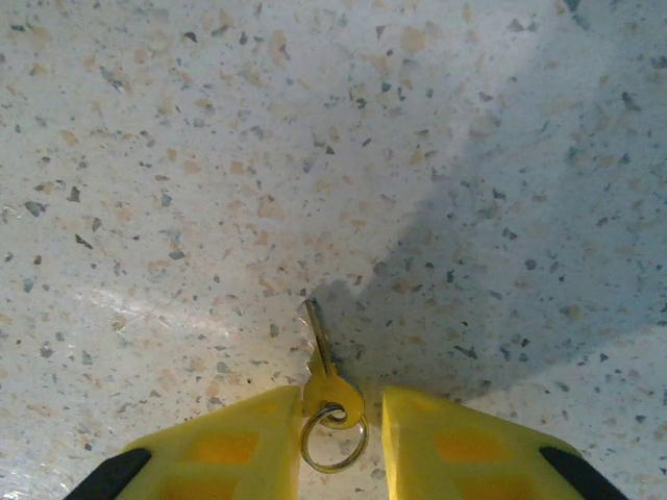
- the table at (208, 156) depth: 80 mm
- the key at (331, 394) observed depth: 91 mm
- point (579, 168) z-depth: 76 mm
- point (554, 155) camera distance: 76 mm
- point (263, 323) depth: 90 mm
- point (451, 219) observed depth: 80 mm
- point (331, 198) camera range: 81 mm
